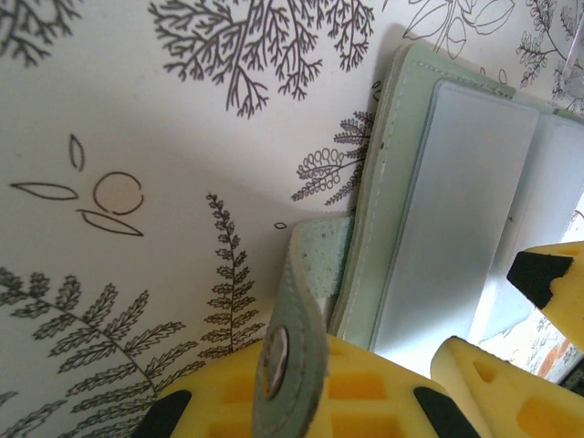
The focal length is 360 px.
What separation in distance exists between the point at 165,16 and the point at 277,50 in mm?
20

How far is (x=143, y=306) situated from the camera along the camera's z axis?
65 millimetres

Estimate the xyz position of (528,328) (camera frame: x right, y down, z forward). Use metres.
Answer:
(0.151, 0.070, 0.227)

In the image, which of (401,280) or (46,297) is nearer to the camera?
(46,297)

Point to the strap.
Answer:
[292, 347]

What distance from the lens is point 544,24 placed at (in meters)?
0.119

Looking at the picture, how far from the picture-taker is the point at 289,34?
0.065 m

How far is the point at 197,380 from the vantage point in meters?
0.068

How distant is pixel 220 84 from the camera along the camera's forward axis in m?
0.061

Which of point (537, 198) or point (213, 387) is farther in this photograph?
point (537, 198)

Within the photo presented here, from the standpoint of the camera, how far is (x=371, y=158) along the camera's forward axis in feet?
0.280

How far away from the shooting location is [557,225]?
0.176 meters

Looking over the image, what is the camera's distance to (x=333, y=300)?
0.097 meters

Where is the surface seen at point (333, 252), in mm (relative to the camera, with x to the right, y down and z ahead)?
(10, 8, 90)

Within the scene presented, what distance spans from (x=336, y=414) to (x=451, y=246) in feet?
0.242

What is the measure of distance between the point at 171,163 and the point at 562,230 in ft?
0.673

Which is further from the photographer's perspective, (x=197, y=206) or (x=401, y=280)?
(x=401, y=280)
